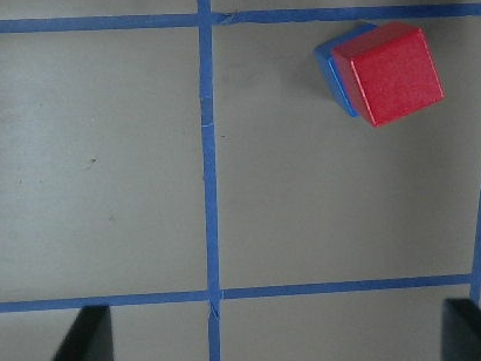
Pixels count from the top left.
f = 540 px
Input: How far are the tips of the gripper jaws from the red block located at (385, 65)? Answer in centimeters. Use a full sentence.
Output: The gap from the gripper tips to the red block located at (385, 65) is around 21.5 centimeters.
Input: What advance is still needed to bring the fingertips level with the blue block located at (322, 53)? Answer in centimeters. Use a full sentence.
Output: The forward distance from the fingertips along the gripper's axis to the blue block located at (322, 53) is 25.5 centimeters.
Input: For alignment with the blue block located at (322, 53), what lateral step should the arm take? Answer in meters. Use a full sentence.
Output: The lateral move that lines the hand up with the blue block located at (322, 53) is 0.054 meters right.
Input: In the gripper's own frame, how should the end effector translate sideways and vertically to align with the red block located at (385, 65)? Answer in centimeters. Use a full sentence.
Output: The alignment correction needed for the red block located at (385, 65) in the gripper's frame is 8.2 centimeters right and 7.0 centimeters up.
